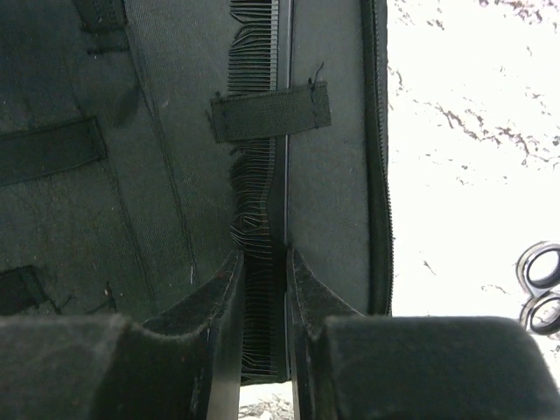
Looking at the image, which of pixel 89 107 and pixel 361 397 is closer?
pixel 361 397

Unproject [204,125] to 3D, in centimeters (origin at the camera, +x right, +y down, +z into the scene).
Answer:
(-2.9, -3.2, 12.9)

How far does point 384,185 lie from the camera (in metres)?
0.14

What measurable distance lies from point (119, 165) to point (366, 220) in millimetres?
102

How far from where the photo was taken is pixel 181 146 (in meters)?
0.13

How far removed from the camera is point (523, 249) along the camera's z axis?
17.2 centimetres

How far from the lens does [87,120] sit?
12.4 centimetres

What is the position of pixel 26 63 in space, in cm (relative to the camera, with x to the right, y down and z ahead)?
(-8.7, -5.1, 11.6)

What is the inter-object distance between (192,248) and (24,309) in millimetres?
75

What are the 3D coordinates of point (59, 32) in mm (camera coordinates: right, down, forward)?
(-75, -60, 114)

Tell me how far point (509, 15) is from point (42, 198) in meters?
0.20

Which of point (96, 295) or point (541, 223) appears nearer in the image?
point (96, 295)

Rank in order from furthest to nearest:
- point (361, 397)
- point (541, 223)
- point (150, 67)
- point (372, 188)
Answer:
point (541, 223), point (372, 188), point (150, 67), point (361, 397)

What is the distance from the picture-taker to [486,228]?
16.6 cm

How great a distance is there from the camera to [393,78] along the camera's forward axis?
13.9 centimetres

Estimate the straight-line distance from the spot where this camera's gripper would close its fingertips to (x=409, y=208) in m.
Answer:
0.07

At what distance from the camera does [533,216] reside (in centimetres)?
16.7

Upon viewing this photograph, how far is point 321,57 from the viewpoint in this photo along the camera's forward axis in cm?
12.5

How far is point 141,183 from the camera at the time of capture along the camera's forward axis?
0.436ft

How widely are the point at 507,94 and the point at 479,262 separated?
0.08m

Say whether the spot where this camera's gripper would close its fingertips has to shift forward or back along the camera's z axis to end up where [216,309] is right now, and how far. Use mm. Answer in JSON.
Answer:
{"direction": "back", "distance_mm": 66}

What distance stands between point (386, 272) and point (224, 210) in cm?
7.8

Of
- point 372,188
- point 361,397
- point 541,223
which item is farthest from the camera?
point 541,223

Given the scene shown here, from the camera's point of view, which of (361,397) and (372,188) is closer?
(361,397)

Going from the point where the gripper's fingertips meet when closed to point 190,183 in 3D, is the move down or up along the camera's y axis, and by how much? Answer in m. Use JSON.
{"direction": "up", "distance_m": 0.031}

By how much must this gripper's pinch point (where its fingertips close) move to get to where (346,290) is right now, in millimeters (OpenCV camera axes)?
(36, 17, 9)

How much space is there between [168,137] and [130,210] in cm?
3.3
